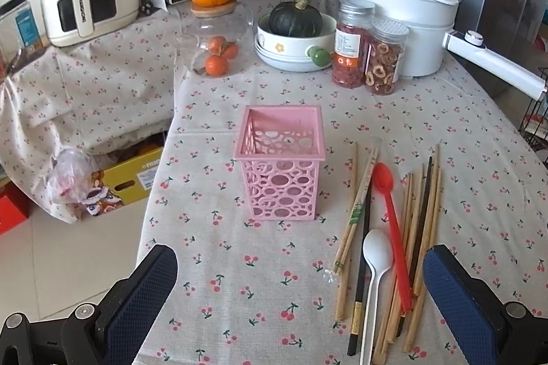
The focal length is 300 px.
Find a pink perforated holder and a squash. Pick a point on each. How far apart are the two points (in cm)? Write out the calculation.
Pink perforated holder: pixel (290, 178), depth ~ 26.6 cm
Squash: pixel (293, 19), depth ~ 47.4 cm
Gap in the image plane ~ 26.5 cm
Depth gap = 47.4 - 26.6 = 20.8 cm
Distance = sqrt(gap in the image plane**2 + depth gap**2) = sqrt(26.5**2 + 20.8**2) = 33.7 cm
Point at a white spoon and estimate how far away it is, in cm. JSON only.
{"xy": [378, 256], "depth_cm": 27.1}
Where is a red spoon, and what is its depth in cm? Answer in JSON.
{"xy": [381, 173], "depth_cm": 35.9}
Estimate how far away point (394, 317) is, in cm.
23.5
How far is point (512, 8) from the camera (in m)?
0.670
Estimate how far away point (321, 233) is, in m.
0.307
